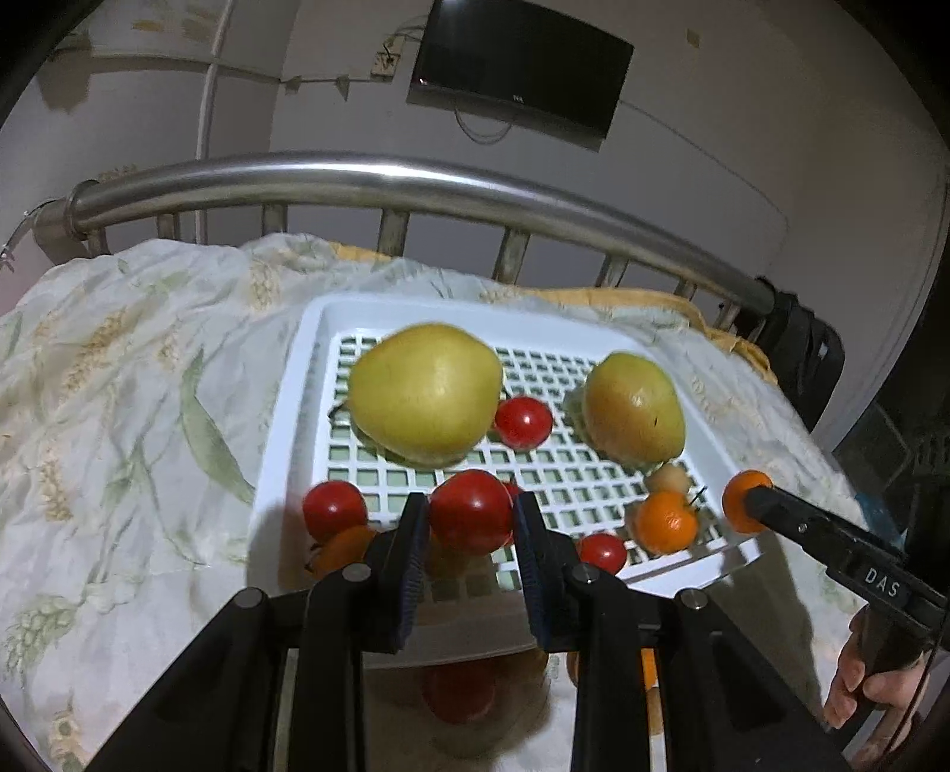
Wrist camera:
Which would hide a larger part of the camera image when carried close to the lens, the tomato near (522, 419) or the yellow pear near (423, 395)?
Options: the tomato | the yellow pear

the yellow pear

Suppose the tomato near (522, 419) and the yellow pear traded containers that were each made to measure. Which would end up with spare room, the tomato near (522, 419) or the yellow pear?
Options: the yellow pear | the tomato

the tomato

